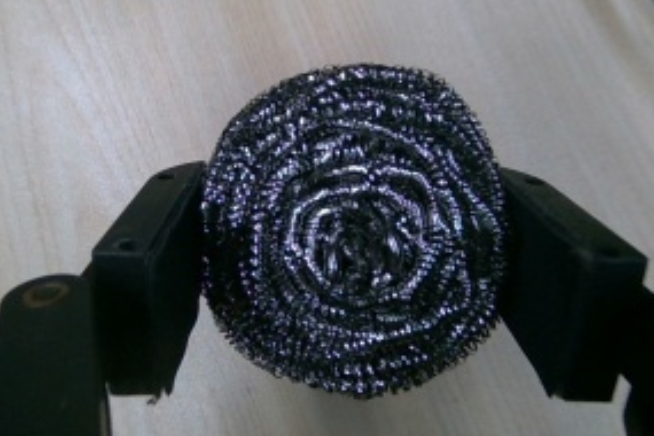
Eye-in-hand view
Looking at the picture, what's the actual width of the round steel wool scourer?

42 millimetres

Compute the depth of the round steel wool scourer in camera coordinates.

67 millimetres

